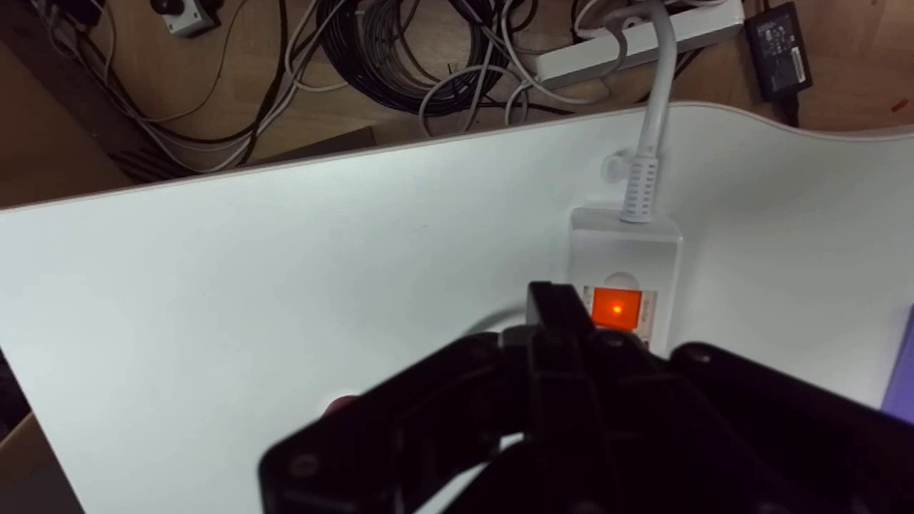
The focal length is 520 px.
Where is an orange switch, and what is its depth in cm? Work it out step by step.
Position in the image: (617, 302)
Endpoints: (592, 306), (639, 311)
Size in the image = √((639 − 592)² + (311 − 306)²) = 47 px
Actual size ≈ 2.1 cm
Distance from the camera = focal length × actual size ÷ size in the image = 520 × 2.1 ÷ 47 = 23.2 cm
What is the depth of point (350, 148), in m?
0.989
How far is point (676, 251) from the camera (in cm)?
23.0
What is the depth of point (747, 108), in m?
0.892
